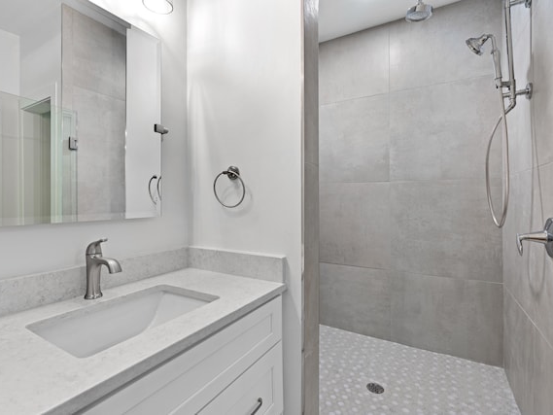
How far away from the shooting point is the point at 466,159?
2.04 meters

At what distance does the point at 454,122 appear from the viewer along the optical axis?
2.07 m

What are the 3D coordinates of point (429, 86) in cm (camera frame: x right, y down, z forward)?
(109, -86, 215)

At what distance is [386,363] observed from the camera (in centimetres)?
204

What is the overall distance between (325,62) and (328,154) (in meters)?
0.79

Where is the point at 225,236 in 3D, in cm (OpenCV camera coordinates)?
(-24, 14, 138)

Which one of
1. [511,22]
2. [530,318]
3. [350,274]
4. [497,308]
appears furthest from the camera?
[350,274]

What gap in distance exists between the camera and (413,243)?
2.22m

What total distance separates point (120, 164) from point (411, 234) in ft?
6.51

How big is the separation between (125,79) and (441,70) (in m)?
2.04

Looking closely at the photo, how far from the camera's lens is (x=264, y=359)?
1062 mm

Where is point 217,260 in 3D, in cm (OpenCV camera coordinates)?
(-28, 25, 137)

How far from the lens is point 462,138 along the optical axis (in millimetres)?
2051

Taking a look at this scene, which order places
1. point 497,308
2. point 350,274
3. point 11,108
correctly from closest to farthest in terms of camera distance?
point 11,108
point 497,308
point 350,274

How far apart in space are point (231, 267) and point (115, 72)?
96 centimetres

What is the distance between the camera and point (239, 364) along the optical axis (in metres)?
0.93

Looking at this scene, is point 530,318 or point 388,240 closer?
point 530,318

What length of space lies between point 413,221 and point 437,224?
6.2 inches

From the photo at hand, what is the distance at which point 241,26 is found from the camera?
1.32m

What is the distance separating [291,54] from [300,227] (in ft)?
2.34

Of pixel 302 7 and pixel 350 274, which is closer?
pixel 302 7

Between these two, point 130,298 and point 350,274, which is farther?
point 350,274

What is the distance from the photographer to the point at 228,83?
1.36 meters
